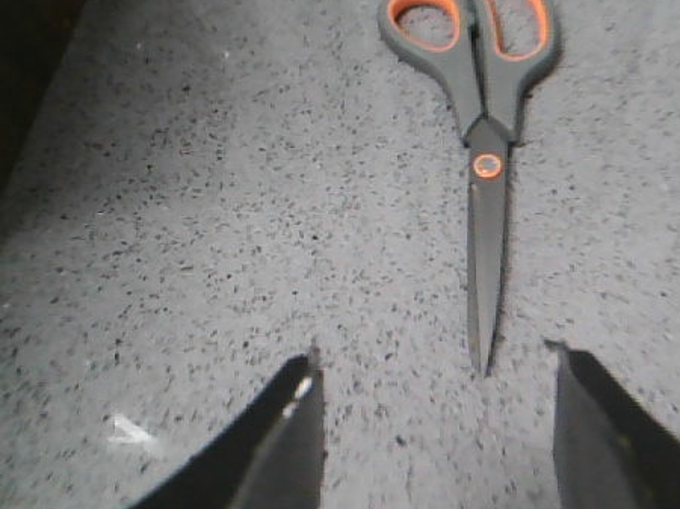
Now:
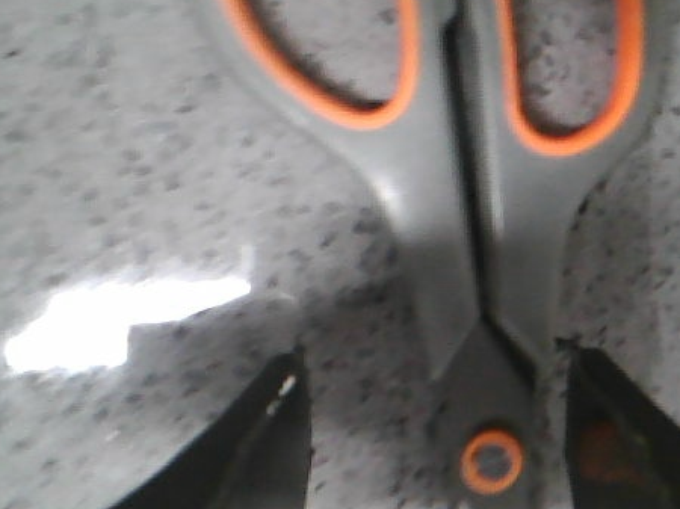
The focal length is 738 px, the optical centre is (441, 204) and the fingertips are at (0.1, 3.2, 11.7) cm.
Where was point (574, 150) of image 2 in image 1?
[521, 58]
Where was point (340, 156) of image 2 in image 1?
[427, 63]
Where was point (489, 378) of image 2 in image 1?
[486, 135]
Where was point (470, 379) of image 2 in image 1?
[478, 135]
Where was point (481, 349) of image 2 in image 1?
[483, 125]
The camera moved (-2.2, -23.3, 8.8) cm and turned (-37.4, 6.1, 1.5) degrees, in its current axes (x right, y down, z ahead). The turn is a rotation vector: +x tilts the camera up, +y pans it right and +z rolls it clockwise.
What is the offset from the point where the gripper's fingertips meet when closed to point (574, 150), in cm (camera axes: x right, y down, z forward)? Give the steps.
Match in image 1: (521, 58)
Lens distortion: small
With the camera's turn undone = (521, 58) rotated by (37.4, -6.1, -1.5) degrees = (444, -631)
Parallax in y = -631 - 150 = -781 px
Pixels from centre = -631 - 204 = -835 px
Depth = (focal length * move down - pixels from centre * move ahead) / parallax = (738 * (-23.3) - (-835) * 8.8) / (-781) = (-17195.4 - (-7348)) / (-781) = -9847.4 / (-781) = 12.6 cm
Right of the camera = (x - centre x) * depth / focal length = (574 - 441) * 12.6 / 738 = 2.3 cm
Down from the camera = (y - centre y) * depth / focal length = (150 - 204) * 12.6 / 738 = -0.9 cm
From the fingertips = (right, down, depth) - fingertips = (2.3, -0.9, 12.6) - (0.1, 3.2, 11.7) = (2.2, -4.1, 0.9) cm
Is that point where the fingertips would close? no
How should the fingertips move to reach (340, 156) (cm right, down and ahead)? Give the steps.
Match in image 1: (427, 63)
Lens distortion: small
With the camera's turn undone = (427, 63) rotated by (37.4, -6.1, -1.5) degrees = (304, -626)
Parallax in y = -626 - 156 = -782 px
Pixels from centre = -626 - 204 = -830 px
Depth = (focal length * move down - pixels from centre * move ahead) / parallax = (738 * (-23.3) - (-830) * 8.8) / (-782) = (-17195.4 - (-7304)) / (-782) = -9891.4 / (-782) = 12.6 cm
Right of the camera = (x - centre x) * depth / focal length = (340 - 441) * 12.6 / 738 = -1.7 cm
Down from the camera = (y - centre y) * depth / focal length = (156 - 204) * 12.6 / 738 = -0.8 cm
From the fingertips = (right, down, depth) - fingertips = (-1.7, -0.8, 12.6) - (0.1, 3.2, 11.7) = (-1.8, -4.0, 0.9) cm
Is that point where the fingertips would close? no
